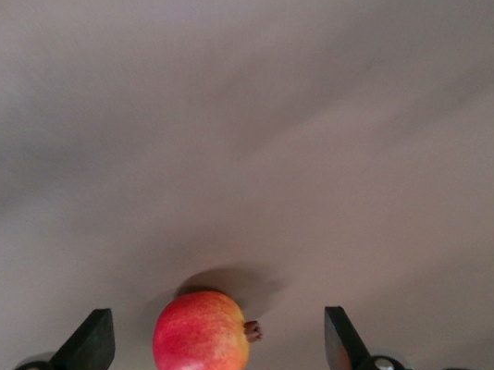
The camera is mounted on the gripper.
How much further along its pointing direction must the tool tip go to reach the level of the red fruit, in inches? 3.5 inches
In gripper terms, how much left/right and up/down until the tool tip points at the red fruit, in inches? left: 0.8 inches, then down: 2.7 inches
